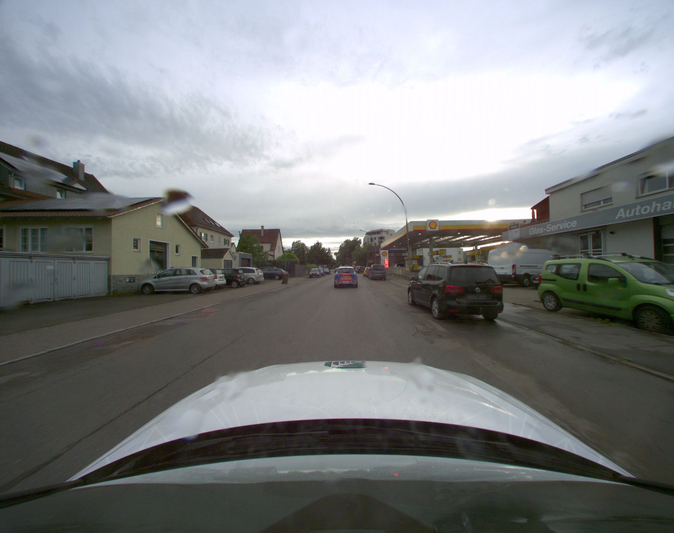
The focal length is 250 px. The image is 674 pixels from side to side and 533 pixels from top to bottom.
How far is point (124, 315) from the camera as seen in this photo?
8.86m

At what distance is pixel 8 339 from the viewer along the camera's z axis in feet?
19.4

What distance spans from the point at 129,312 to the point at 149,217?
10.7 metres

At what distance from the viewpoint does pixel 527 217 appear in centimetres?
2673

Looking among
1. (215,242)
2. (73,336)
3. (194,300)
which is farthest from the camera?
(215,242)

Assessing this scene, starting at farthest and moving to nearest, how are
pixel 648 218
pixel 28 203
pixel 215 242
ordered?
1. pixel 215 242
2. pixel 28 203
3. pixel 648 218

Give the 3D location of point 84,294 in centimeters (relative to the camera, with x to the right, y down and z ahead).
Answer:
(-1315, 150, 1287)

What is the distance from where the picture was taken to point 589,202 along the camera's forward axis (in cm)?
1711

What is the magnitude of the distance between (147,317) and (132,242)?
9.94 m

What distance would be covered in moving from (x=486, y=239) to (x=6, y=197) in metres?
52.3

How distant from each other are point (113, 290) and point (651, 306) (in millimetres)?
21546

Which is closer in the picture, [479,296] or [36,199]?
[479,296]

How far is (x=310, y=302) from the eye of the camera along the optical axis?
443 inches

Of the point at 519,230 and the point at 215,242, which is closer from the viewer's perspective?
the point at 519,230

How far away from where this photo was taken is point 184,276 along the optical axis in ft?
49.5

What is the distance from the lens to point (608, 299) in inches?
250

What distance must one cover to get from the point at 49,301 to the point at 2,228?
304 inches

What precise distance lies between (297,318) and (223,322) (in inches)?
89.5

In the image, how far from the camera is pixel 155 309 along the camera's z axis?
33.1ft

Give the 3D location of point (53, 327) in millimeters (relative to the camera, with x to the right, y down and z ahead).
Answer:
(-7928, 1706, 6946)

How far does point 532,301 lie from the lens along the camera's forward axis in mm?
10345

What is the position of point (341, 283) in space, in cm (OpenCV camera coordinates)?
(-4, 123, 1752)

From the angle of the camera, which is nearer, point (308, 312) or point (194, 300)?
point (308, 312)
